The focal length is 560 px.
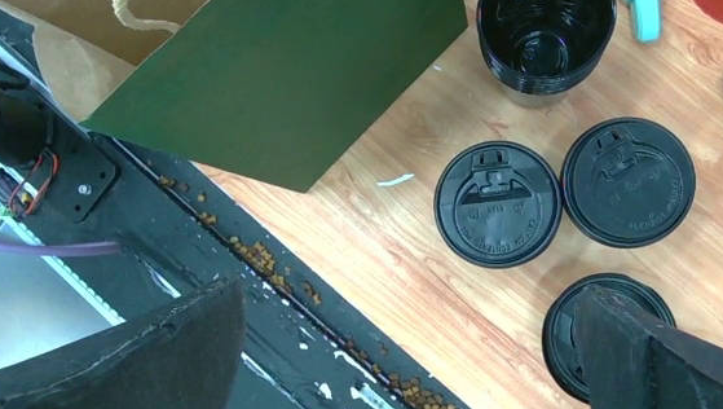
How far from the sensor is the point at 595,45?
35.9 centimetres

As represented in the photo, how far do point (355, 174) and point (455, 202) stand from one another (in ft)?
0.484

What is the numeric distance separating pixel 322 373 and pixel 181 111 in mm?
293

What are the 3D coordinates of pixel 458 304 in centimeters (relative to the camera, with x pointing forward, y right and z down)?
(47.7, 8.5, 8.8)

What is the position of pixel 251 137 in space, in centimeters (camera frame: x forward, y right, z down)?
(36.7, -6.8, -4.2)

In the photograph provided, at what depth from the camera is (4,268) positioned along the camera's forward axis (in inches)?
23.18

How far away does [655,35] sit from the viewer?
0.434 meters

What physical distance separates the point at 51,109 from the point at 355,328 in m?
0.365

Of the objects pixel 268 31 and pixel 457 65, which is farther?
pixel 457 65

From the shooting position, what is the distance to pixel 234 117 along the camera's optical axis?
1.094 feet

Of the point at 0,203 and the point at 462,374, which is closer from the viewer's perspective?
the point at 462,374

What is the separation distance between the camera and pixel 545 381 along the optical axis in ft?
1.487

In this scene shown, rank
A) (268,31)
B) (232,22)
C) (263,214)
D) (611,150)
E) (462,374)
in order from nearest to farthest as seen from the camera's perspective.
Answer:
1. (232,22)
2. (268,31)
3. (611,150)
4. (462,374)
5. (263,214)

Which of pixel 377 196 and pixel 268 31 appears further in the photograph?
pixel 377 196

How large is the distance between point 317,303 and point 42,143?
302 millimetres

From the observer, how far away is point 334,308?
521 mm

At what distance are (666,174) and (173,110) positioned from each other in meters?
0.303

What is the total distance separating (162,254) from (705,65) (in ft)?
1.693

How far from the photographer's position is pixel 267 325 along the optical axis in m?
0.520

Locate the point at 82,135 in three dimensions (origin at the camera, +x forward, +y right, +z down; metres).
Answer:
(0.572, -0.266, -0.066)

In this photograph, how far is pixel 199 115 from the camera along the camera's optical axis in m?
0.310

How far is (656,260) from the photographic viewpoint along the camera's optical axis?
0.437m

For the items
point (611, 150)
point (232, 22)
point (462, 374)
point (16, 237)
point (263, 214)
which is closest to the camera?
point (232, 22)
